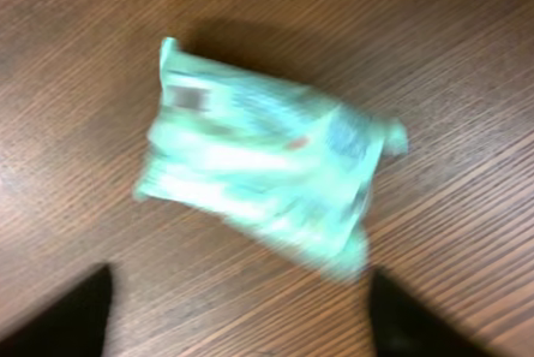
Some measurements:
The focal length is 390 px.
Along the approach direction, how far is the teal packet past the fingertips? 10.7 cm more.
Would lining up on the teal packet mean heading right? yes
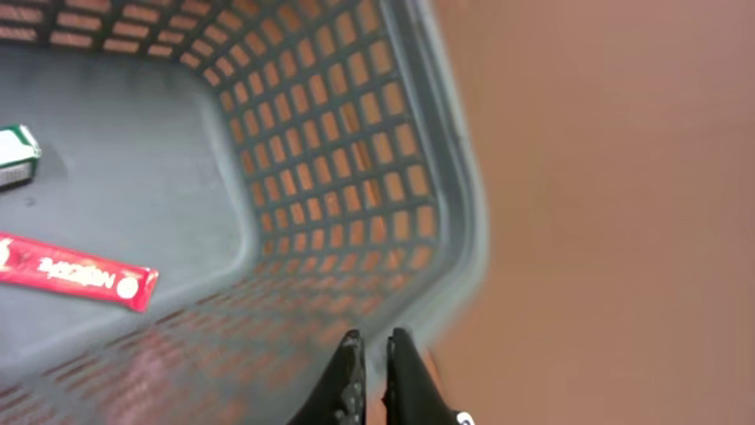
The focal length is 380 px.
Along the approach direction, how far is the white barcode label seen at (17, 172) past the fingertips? 16.5 cm more.
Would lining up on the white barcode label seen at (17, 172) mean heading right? no
